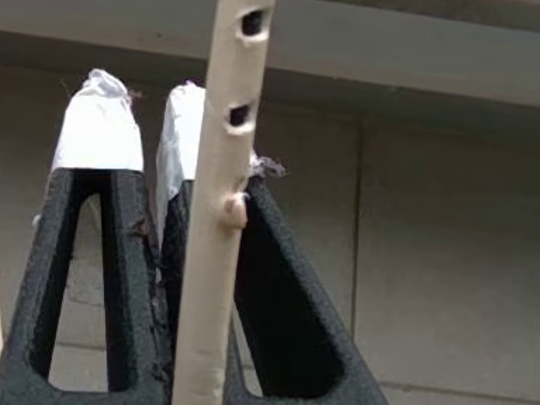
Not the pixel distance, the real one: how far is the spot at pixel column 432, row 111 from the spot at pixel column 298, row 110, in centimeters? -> ~10.9 cm.
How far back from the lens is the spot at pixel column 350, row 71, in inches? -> ~29.2 in.
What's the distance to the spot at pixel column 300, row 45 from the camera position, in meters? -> ~0.699 m.
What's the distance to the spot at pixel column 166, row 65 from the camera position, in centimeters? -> ~75.2 cm.
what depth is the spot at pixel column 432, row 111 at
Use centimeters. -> ~81.0 cm.
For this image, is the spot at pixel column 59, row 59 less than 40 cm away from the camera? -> No.
